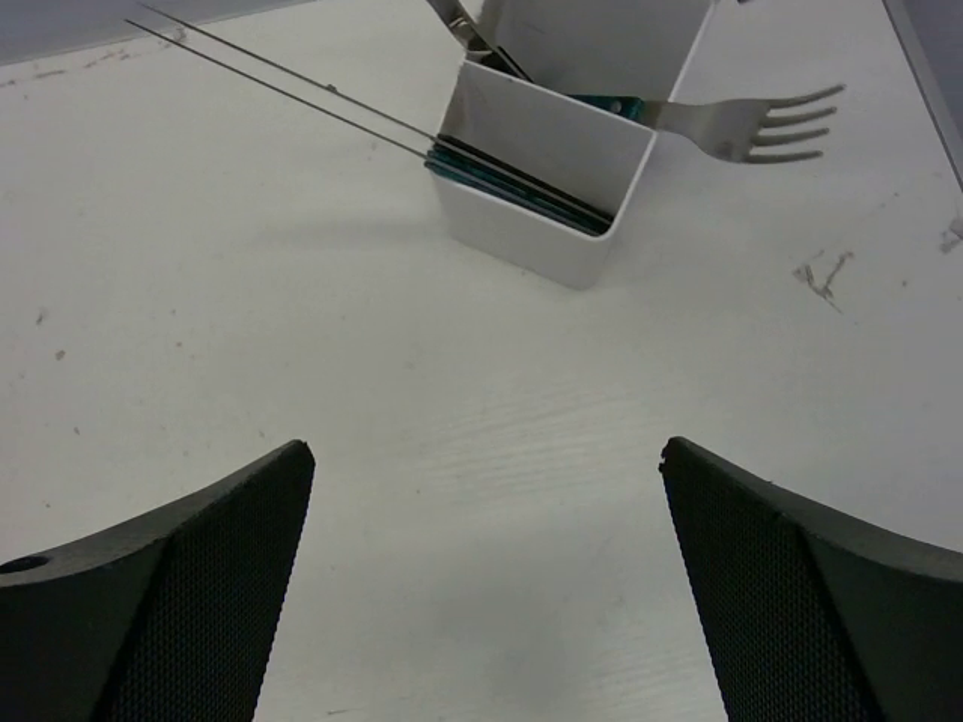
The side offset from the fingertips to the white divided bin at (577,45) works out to 42 millimeters to the right.
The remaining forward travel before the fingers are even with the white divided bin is 226 millimeters.
